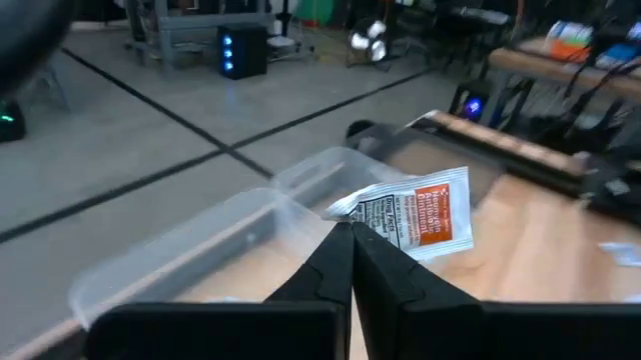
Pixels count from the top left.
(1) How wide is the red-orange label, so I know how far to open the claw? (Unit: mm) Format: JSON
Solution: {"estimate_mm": 13}
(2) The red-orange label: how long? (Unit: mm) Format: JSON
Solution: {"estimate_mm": 23}
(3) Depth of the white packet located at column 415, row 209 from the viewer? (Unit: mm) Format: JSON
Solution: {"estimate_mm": 131}
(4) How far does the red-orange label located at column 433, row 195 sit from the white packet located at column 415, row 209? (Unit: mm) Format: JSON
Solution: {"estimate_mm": 9}
